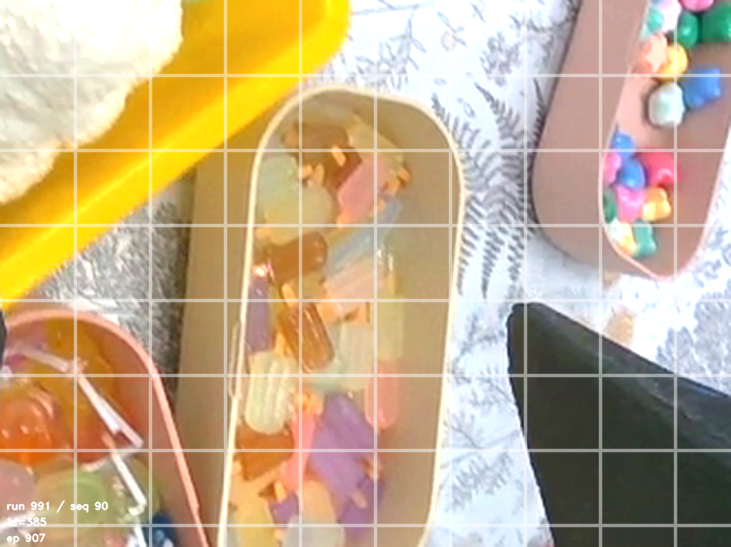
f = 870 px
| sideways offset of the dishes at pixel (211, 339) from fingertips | 15mm to the left |
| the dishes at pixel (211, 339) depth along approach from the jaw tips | 73mm |
